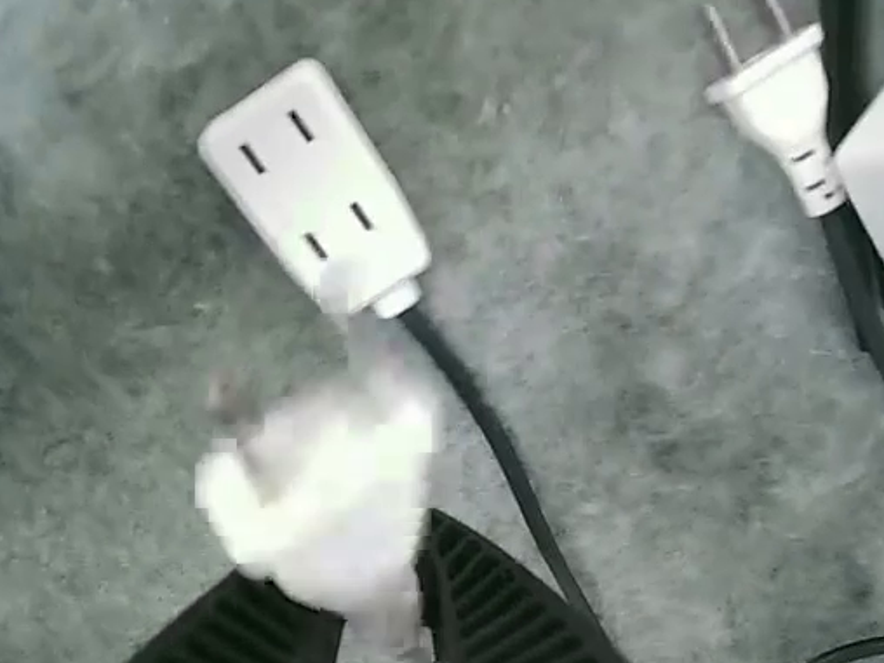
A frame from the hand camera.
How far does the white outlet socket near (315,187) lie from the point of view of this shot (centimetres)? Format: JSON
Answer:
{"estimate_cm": 16.0}
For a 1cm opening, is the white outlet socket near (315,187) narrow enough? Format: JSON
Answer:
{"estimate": false}
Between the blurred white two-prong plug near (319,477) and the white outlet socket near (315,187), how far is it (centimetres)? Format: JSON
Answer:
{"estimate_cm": 7.8}
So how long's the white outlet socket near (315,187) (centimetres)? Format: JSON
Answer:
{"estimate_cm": 5.6}
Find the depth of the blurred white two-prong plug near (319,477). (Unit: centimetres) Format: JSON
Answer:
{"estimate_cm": 10.5}
